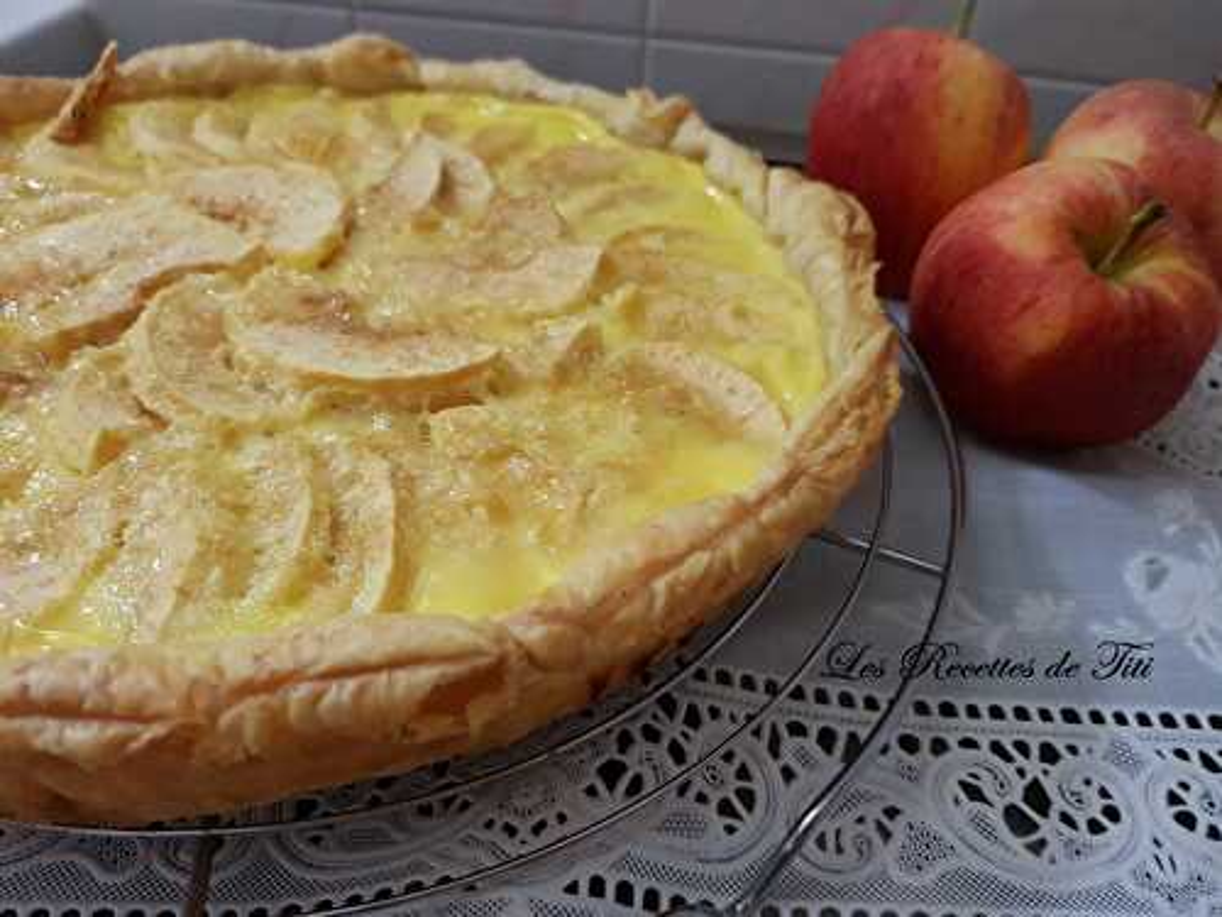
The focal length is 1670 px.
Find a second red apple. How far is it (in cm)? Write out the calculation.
Location: (915, 133)
Opposite edges: (881, 289), (964, 40)
Size in the image = √((964 − 881)² + (289 − 40)²) = 262 px
True size ≈ 7.7 cm
Distance from the camera = focal length × true size ÷ size in the image = 1670 × 7.7 ÷ 262 = 49.1 cm
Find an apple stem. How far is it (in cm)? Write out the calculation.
Location: (1130, 235)
Opposite edges: (1098, 272), (1159, 201)
Size in the image = √((1159 − 1098)² + (272 − 201)²) = 94 px
True size ≈ 2.4 cm
Distance from the camera = focal length × true size ÷ size in the image = 1670 × 2.4 ÷ 94 = 42.6 cm
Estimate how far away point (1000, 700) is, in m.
0.386
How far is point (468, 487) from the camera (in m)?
0.374
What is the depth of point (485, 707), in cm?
33.8
